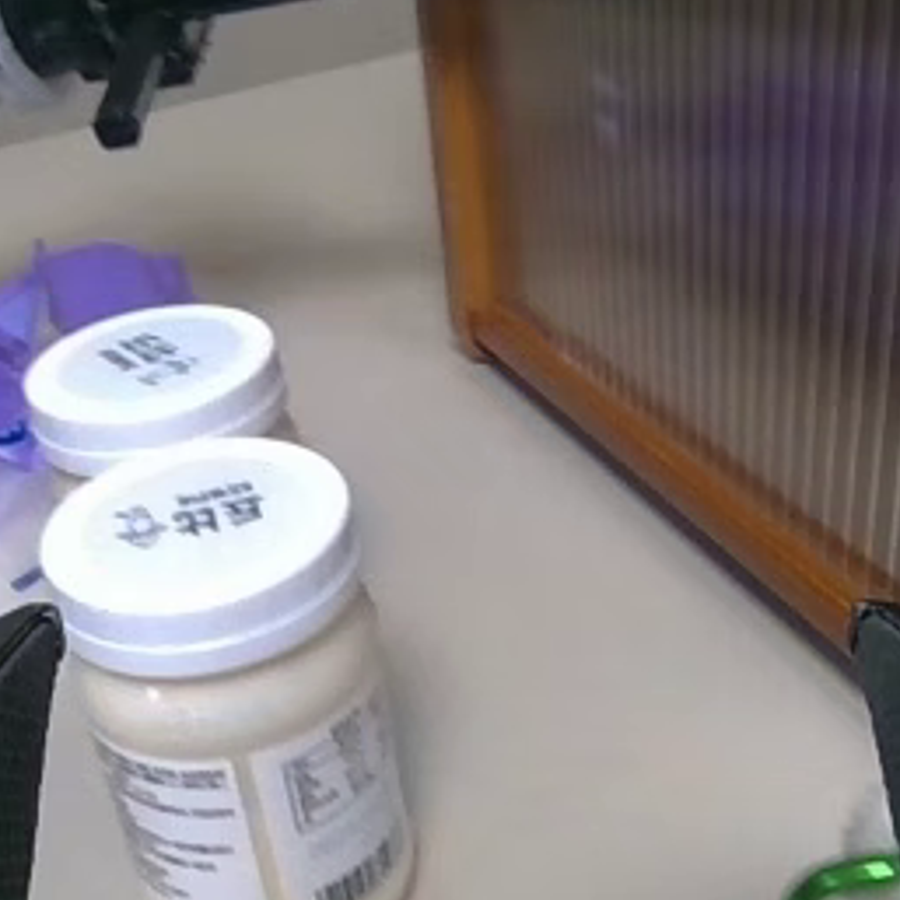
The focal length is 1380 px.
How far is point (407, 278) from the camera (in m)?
0.485
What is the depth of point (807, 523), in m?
0.290
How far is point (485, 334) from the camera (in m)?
0.413
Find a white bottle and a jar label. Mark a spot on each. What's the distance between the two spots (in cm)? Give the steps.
White bottle: pixel (201, 565), depth ≈ 21.8 cm
Jar label: pixel (187, 821), depth ≈ 23.1 cm
Difference across the image ≈ 4.3 cm
Depth difference = 23.1 - 21.8 = 1.3 cm
Distance = sqrt(difference across the image^2 + depth difference^2) = sqrt(4.3^2 + 1.3^2) = 4.5 cm
